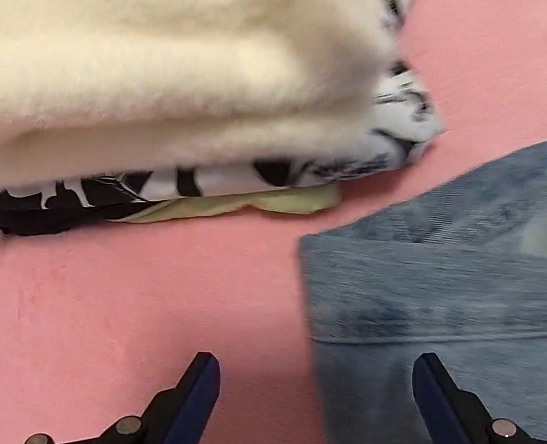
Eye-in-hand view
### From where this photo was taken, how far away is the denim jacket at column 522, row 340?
~9.5 cm

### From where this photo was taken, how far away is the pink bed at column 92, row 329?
~13.8 cm

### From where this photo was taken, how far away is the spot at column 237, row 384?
~11.8 cm

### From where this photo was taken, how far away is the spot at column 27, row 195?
~13.5 cm

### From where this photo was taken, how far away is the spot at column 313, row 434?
~10.5 cm

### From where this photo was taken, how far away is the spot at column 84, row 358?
~13.4 cm

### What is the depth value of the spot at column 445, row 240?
~11.5 cm

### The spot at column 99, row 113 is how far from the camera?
~9.7 cm

